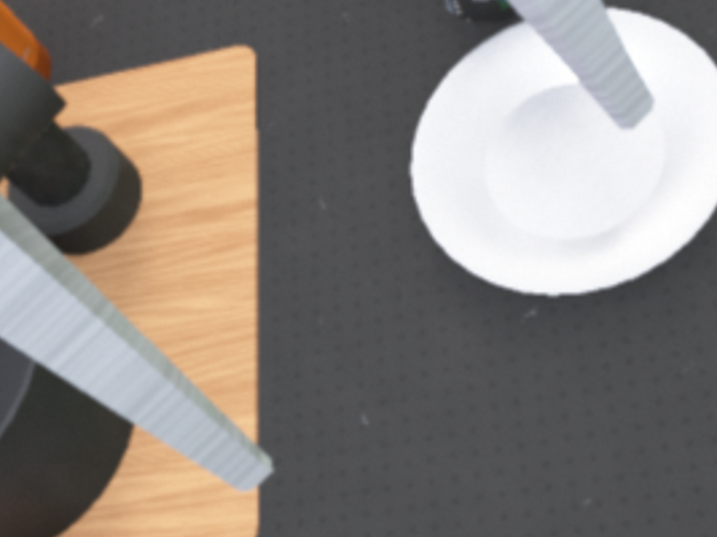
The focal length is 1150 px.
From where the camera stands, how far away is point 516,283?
1.887 feet

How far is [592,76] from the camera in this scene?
22.5 centimetres

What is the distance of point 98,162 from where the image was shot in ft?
2.21

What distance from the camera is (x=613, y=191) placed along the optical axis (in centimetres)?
59.5

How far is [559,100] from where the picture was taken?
0.63m

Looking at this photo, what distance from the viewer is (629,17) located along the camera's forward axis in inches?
24.52

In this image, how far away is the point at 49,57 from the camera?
0.77 meters

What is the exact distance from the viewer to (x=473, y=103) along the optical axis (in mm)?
639
